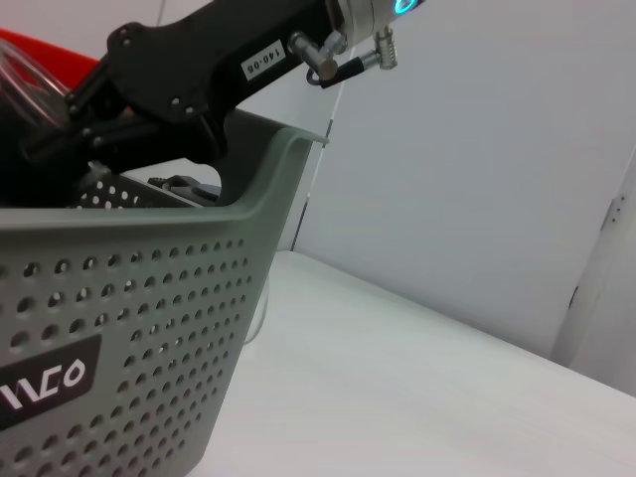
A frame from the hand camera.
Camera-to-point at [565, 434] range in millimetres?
Roughly 537 millimetres.
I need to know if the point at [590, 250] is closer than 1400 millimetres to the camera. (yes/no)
Yes.
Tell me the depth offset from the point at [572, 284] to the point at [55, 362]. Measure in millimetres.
Roughly -609 millimetres.
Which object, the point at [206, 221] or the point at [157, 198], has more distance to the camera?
The point at [157, 198].
